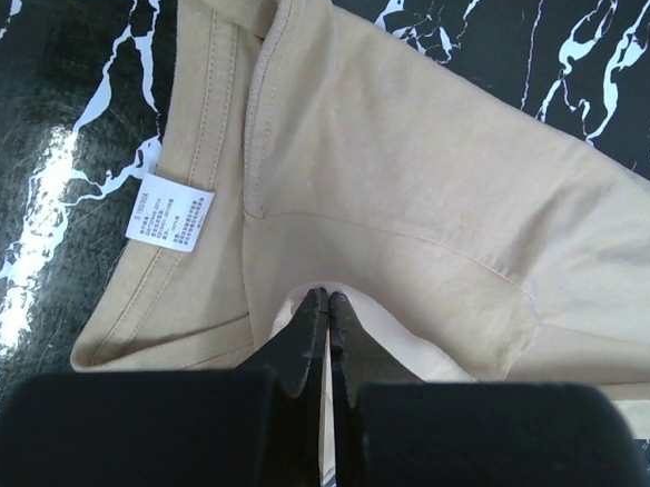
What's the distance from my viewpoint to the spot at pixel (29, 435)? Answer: 3.1 cm
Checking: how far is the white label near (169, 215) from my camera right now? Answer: 19.3 cm
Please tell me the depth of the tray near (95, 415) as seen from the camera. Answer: no tray in view
